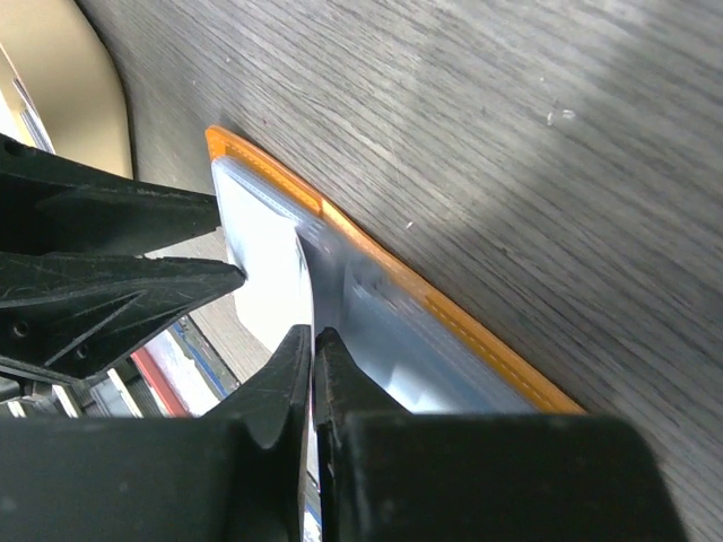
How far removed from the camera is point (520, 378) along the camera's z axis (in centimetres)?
11.3

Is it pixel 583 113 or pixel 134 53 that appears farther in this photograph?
pixel 134 53

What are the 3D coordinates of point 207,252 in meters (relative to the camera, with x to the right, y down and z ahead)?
(-0.086, -0.010, 0.265)

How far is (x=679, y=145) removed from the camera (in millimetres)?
69

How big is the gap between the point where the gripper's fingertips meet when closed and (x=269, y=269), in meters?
0.04

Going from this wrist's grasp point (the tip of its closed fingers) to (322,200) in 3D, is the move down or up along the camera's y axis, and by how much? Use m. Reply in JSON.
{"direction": "up", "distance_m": 0.041}

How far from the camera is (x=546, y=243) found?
0.306ft

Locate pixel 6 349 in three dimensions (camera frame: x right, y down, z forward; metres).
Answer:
(-0.117, 0.026, 0.150)

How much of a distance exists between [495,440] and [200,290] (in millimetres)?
167

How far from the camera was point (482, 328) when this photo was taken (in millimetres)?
118

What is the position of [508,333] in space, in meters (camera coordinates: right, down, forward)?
(0.033, 0.014, 0.113)

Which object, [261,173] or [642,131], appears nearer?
[642,131]

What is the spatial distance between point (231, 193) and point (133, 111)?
119 mm

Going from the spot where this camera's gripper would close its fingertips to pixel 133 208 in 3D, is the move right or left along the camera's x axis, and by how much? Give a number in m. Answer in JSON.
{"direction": "left", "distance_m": 0.071}

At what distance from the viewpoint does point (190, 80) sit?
175mm

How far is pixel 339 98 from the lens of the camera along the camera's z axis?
117mm

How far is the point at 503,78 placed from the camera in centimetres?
8.3

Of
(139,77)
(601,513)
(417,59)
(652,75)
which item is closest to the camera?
(601,513)

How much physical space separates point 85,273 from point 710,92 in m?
0.16

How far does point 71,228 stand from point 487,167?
161mm

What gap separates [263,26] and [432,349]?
0.309 feet

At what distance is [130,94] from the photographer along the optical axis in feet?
0.78

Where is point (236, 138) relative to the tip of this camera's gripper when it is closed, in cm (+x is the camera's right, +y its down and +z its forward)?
(-2.7, -6.5, 1.6)

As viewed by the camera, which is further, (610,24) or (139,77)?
(139,77)

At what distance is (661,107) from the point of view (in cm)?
6.8

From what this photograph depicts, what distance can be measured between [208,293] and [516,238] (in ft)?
0.42

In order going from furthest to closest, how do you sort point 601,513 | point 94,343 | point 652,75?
1. point 94,343
2. point 652,75
3. point 601,513
